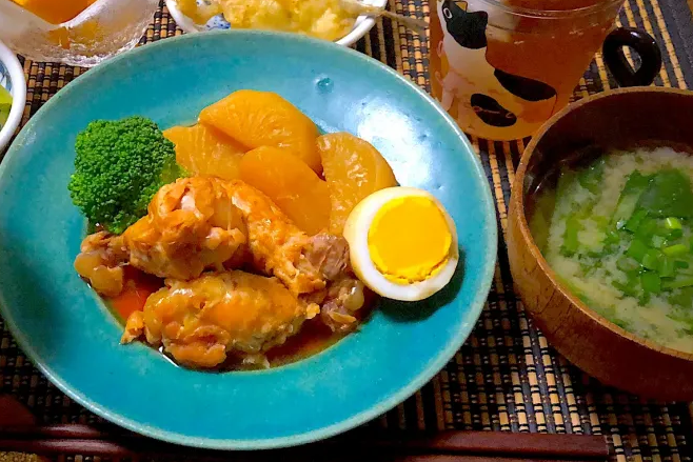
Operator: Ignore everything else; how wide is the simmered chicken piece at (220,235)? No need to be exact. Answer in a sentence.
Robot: The breadth of the simmered chicken piece at (220,235) is about 32 millimetres.
